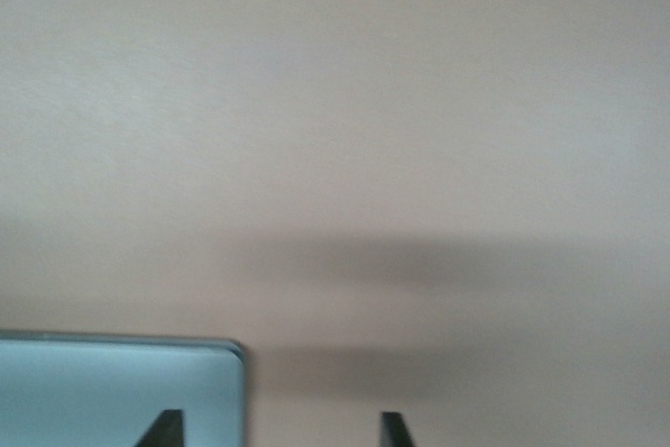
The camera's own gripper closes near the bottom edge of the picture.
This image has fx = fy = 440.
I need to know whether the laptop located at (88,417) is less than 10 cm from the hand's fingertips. No
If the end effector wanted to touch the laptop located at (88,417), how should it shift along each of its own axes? Left 13.7 cm / down 5.0 cm / forward 11.7 cm
